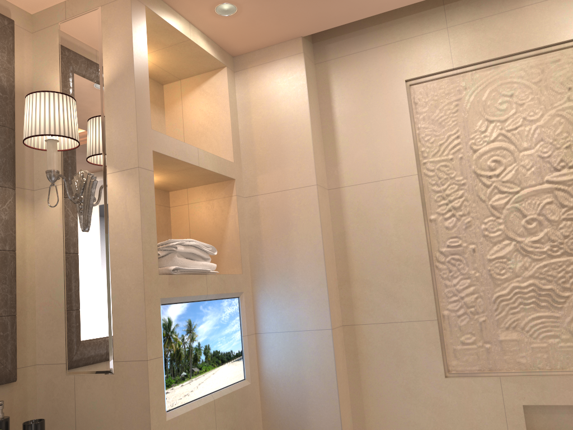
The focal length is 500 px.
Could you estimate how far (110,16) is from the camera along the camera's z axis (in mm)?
1814

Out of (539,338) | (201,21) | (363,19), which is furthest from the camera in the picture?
(363,19)

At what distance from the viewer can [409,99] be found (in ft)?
7.49

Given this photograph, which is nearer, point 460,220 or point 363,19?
point 460,220

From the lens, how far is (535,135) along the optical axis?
81.5 inches

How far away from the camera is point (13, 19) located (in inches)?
74.9

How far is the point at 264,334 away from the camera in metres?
2.27

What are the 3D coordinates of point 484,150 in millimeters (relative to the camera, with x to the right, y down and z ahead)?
(852, -276, 2138)

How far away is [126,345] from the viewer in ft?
5.35

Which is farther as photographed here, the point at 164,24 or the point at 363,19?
the point at 363,19

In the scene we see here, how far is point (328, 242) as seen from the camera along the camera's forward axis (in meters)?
2.27

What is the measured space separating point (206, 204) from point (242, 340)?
657mm

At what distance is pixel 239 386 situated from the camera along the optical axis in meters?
2.10

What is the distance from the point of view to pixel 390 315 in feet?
7.21

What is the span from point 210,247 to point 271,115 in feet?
2.36

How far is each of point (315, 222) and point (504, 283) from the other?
828 millimetres

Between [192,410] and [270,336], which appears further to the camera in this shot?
[270,336]

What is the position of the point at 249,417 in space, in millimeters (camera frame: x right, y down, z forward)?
(-158, 870, 2133)

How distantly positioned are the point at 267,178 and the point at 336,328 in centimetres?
76

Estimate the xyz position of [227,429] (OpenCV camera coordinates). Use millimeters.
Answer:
(-233, 845, 1959)

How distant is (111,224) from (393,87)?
1.40 meters

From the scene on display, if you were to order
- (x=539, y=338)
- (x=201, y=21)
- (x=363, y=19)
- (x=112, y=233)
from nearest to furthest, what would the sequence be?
1. (x=112, y=233)
2. (x=539, y=338)
3. (x=201, y=21)
4. (x=363, y=19)

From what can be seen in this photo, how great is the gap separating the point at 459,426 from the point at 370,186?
108 cm
